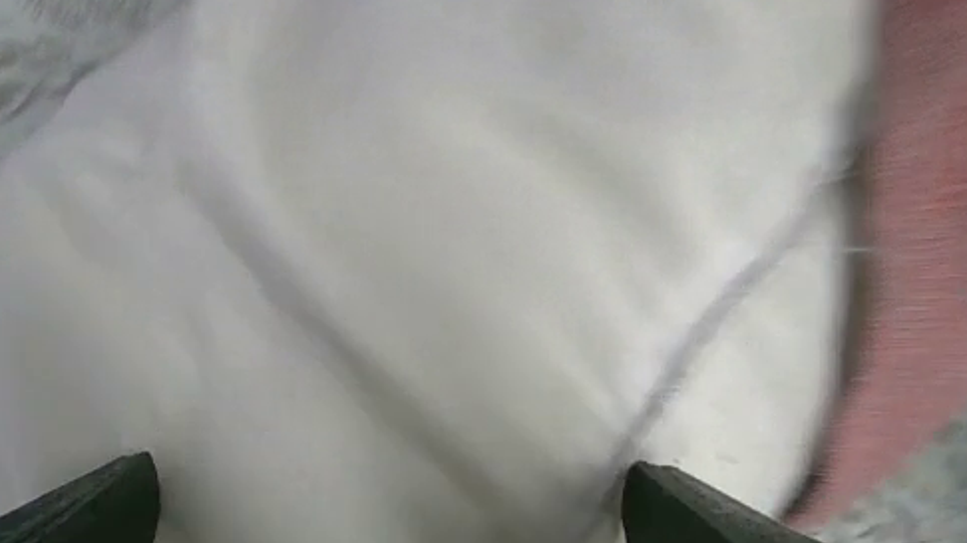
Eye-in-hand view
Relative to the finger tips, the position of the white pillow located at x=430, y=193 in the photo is higher.
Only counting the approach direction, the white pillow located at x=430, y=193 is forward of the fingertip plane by 0.038 meters.
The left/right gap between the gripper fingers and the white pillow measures 0.008 meters to the right.
